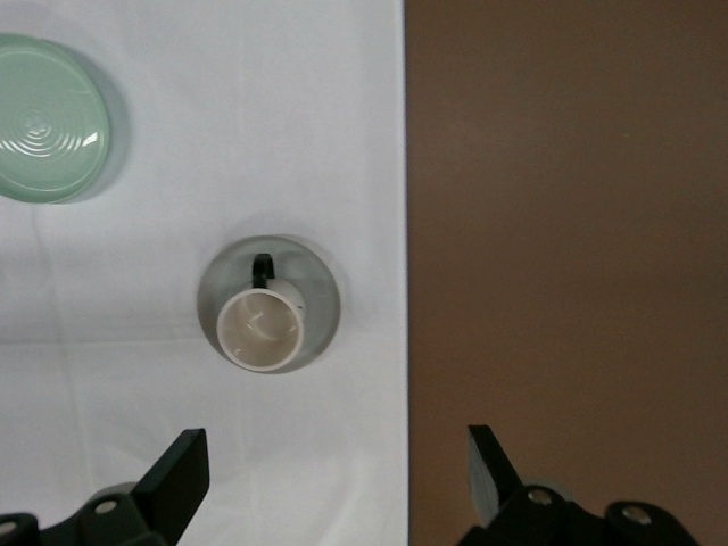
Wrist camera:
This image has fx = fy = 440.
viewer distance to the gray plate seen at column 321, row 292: 57.2 cm
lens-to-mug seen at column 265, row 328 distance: 58.0 cm
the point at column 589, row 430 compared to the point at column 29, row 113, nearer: the point at column 29, row 113
